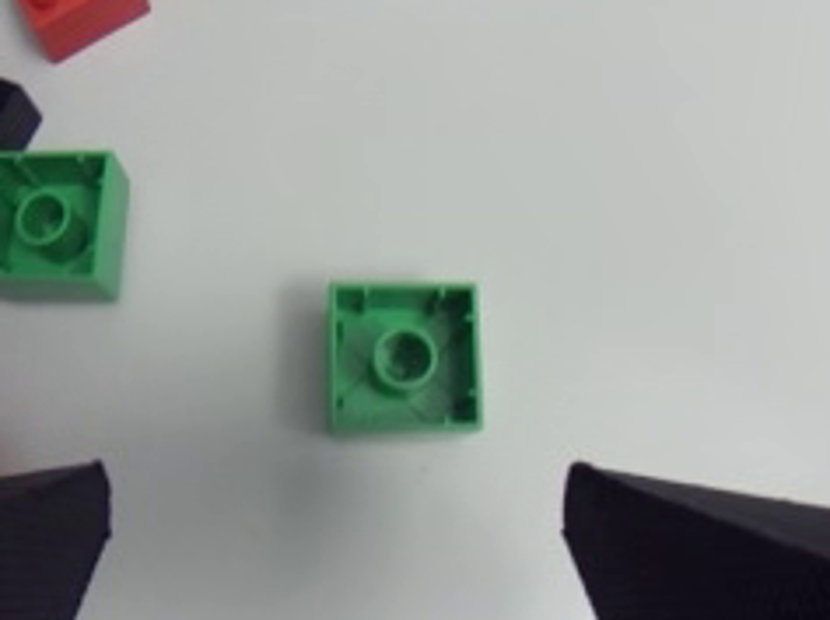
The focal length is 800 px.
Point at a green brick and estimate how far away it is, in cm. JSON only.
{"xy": [404, 324], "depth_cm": 16.9}
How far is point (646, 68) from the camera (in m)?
0.210
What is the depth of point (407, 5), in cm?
21.3
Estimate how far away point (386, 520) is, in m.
0.176
